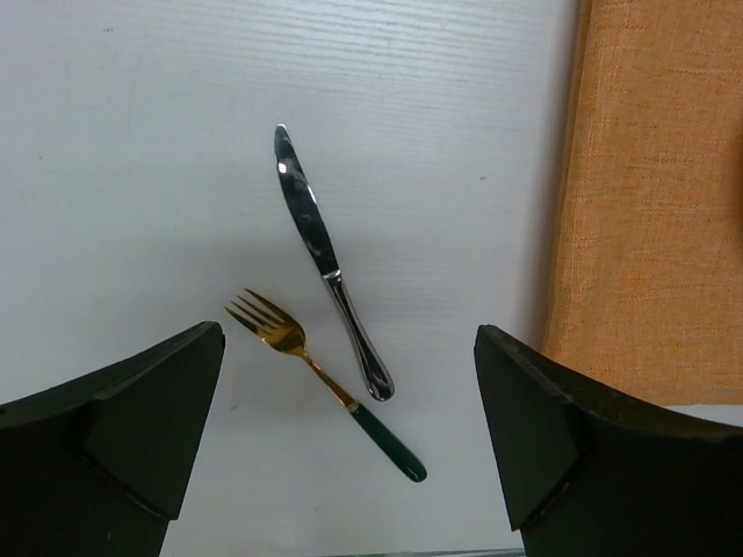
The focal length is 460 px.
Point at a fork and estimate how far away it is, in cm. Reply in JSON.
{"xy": [261, 318], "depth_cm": 28.6}
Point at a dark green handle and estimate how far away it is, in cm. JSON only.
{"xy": [386, 440], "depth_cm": 31.9}
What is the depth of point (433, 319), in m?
0.30
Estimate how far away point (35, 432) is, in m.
0.07
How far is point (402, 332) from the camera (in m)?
0.30
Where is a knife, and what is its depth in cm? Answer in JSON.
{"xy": [297, 194], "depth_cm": 26.5}
